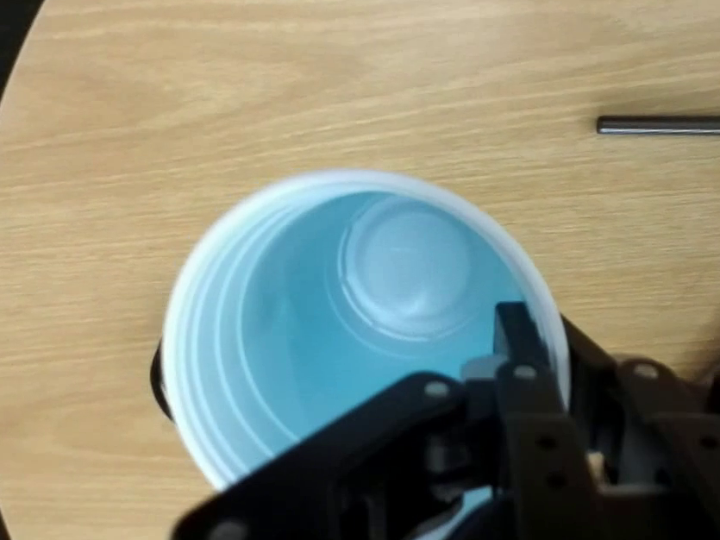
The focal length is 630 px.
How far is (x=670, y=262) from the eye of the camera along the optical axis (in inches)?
13.35

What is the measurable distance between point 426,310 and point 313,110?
0.17m

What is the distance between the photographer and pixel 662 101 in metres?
0.32

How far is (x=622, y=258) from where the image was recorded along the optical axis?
0.34 meters

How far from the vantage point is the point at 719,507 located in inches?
3.06

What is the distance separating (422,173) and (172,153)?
0.14 metres

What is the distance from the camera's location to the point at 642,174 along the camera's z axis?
0.33 metres

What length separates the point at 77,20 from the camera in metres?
0.36

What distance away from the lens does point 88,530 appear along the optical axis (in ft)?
1.59

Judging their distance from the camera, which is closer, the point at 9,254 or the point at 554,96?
the point at 554,96

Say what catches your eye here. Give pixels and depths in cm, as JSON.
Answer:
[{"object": "pen barrel", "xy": [682, 124], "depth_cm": 31.0}, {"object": "cup", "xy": [360, 333], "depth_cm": 22.0}]

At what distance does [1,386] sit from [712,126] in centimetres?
47.1

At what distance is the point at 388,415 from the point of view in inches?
4.38

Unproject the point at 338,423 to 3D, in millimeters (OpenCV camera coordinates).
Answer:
(-4, 27, 110)

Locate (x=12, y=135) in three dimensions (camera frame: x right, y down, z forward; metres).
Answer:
(-0.200, -0.078, 0.386)

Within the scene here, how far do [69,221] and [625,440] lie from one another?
37.2cm

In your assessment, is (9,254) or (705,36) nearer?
(705,36)

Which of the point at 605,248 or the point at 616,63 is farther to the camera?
the point at 605,248
